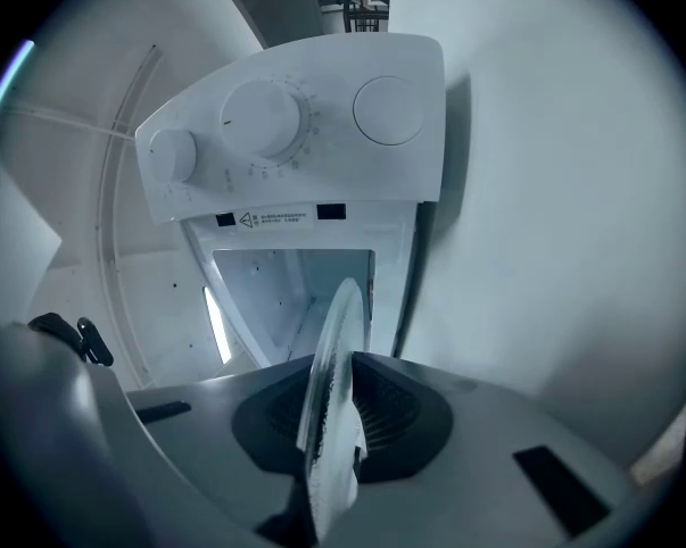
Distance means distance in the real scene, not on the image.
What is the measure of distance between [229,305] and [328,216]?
173 mm

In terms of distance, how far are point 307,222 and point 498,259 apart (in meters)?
0.122

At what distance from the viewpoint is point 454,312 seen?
96 mm

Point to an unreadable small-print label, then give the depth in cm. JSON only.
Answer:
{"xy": [265, 219], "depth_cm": 13.1}

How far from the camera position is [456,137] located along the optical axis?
0.244 feet

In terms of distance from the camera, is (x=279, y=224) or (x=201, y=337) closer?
(x=279, y=224)

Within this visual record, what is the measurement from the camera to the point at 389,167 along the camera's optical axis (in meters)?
0.076

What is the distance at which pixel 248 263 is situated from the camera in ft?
0.786

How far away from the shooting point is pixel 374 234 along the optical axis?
0.129 metres

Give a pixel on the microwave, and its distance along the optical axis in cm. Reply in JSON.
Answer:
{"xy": [418, 158], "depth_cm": 7.1}

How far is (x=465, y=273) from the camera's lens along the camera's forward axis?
0.278 ft

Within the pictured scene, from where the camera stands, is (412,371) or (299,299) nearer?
(412,371)

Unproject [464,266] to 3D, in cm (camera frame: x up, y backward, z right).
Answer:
(0.4, -8.6, 7.0)

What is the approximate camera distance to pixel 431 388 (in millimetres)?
62

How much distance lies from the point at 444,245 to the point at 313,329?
14.41 inches

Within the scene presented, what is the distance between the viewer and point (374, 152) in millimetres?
72

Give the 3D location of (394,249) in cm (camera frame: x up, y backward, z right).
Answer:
(2.0, -13.4, 4.1)

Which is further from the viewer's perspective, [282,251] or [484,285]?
[282,251]

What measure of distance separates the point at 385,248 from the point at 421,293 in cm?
6.5
